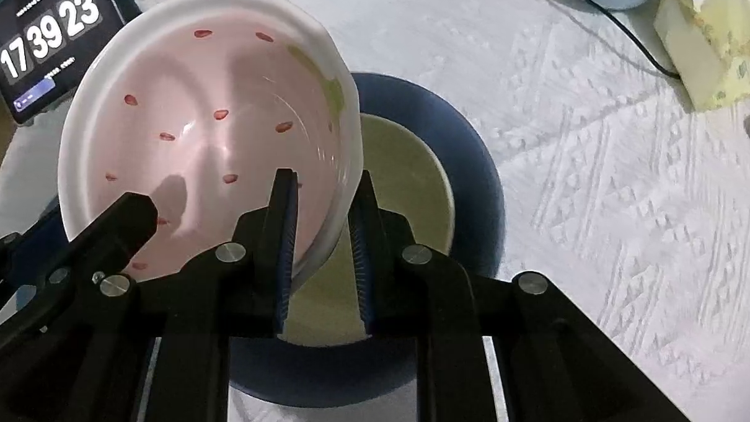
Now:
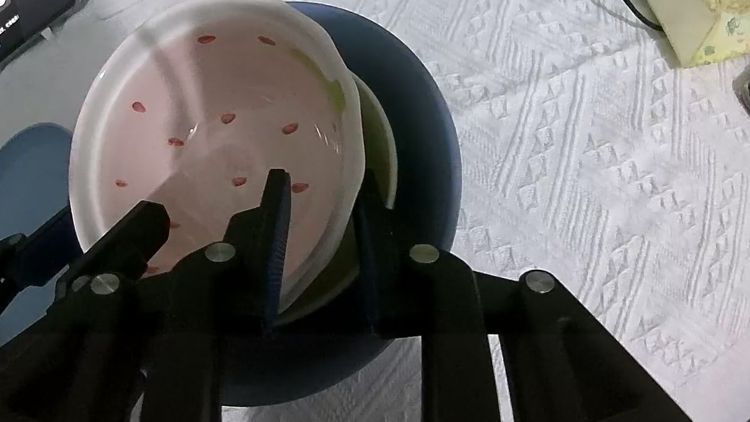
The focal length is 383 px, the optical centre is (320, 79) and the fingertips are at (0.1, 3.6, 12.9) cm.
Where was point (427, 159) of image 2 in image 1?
[473, 203]
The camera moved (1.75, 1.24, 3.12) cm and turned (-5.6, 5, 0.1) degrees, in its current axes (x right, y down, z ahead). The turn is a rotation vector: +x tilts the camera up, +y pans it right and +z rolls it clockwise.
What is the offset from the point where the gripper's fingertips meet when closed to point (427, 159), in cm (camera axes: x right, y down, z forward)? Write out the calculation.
Match in image 1: (473, 203)
Lens distortion: too large to triangulate
Depth ≈ 11.7 cm
Right of the camera ≈ 3.4 cm
Down from the camera ≈ 2.6 cm
Offset = (right, down, depth) - fingertips = (3.4, 2.6, 11.7) - (0.1, 3.6, 12.9) = (3.3, -1.0, -1.2) cm
Between the fingers? maybe
